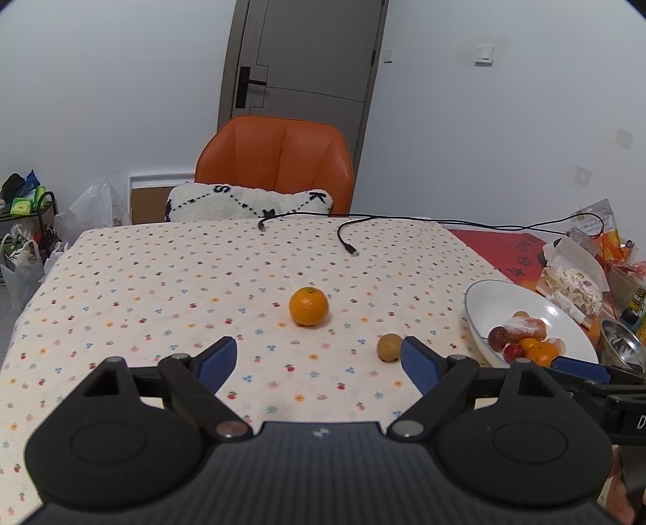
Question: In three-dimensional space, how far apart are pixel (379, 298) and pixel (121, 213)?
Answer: roughly 149.0 centimetres

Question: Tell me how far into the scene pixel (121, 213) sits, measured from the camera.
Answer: roughly 129.9 centimetres

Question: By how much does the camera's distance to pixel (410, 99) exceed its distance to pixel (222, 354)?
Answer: roughly 119.9 centimetres

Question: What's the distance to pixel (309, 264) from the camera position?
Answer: roughly 40.9 centimetres

